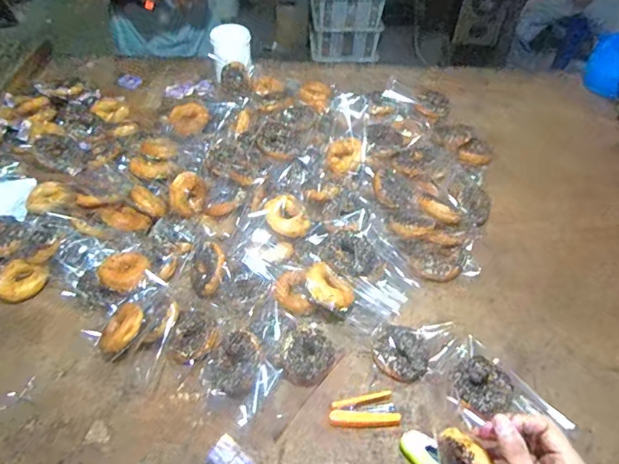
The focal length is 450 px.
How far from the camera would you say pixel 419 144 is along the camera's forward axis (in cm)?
102.2

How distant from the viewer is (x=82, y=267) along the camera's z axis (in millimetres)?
825

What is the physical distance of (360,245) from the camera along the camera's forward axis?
78.4cm

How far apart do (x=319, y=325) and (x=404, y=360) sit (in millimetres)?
150

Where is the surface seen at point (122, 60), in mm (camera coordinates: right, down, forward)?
(-596, -546, 1404)

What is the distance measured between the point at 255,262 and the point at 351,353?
0.246m

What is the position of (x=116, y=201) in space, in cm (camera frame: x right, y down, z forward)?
(-38.3, -5.9, 87.2)

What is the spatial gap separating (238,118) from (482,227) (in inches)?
23.57

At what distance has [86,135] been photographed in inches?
42.60

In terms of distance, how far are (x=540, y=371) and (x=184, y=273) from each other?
2.019ft

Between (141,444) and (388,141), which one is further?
(388,141)

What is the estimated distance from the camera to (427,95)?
1167 millimetres

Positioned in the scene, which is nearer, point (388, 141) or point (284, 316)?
point (284, 316)

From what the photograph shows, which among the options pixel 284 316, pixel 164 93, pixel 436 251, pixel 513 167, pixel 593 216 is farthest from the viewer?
pixel 164 93

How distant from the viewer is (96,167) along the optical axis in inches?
38.02

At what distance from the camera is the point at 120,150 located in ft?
3.301

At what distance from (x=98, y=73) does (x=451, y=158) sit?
109.2cm

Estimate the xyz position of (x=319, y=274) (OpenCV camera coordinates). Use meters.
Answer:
(0.016, 0.072, 0.762)

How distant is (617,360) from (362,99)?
0.785 meters

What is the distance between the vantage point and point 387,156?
95.6 cm

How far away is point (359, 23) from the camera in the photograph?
2.353 meters

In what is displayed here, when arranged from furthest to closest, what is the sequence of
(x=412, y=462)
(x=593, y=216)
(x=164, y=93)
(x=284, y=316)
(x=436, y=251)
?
1. (x=164, y=93)
2. (x=593, y=216)
3. (x=436, y=251)
4. (x=284, y=316)
5. (x=412, y=462)

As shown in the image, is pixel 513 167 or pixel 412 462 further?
pixel 513 167
